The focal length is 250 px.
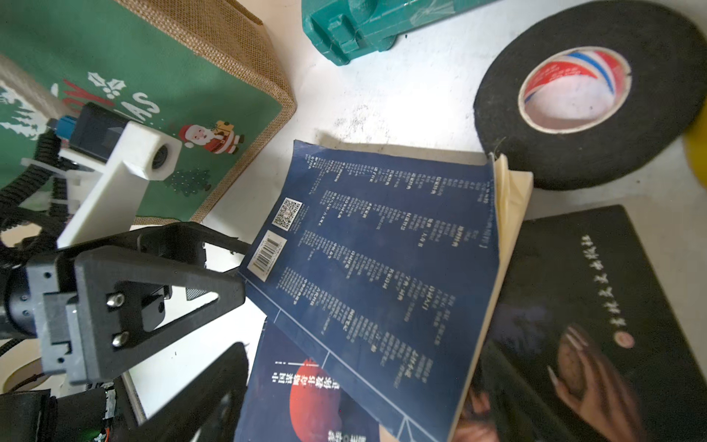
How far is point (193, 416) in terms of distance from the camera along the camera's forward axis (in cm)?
6.9

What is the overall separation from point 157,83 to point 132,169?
0.267 ft

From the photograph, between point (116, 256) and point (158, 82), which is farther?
point (158, 82)

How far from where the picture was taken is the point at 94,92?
20.4 cm

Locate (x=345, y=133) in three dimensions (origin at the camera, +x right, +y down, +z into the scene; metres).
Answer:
(-0.013, -0.071, 0.227)

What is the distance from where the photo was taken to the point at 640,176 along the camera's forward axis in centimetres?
11.8

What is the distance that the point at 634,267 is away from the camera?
0.102 metres

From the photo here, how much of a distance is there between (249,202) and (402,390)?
24.9 centimetres

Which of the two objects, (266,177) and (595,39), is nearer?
(595,39)

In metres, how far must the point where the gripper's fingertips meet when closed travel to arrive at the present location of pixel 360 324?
0.041

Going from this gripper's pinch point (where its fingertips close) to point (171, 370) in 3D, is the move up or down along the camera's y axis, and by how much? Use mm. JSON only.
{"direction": "down", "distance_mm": 136}

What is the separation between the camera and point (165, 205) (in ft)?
1.057

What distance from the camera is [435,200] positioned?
14.2 cm

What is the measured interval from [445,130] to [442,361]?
0.135 m

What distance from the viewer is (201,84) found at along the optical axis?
225mm

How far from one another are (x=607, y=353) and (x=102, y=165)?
30.1 cm

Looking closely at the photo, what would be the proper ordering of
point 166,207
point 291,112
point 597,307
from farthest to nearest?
1. point 166,207
2. point 291,112
3. point 597,307

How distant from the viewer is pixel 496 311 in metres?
0.113

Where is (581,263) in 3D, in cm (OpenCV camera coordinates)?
(9.9, 2.0, 11.0)

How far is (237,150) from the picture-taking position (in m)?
0.294

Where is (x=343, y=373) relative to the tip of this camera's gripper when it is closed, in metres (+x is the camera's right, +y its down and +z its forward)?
(-0.009, 0.027, 0.035)

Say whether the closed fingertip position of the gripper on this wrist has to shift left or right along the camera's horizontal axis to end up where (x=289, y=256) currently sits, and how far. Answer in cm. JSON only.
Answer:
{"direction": "left", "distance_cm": 5.3}

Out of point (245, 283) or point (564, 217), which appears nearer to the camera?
point (564, 217)

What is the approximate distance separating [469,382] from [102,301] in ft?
0.669

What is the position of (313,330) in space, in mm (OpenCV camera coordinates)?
(-28, 65, 151)

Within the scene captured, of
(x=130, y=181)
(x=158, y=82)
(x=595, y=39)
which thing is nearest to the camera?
(x=595, y=39)

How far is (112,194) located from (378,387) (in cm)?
21.5
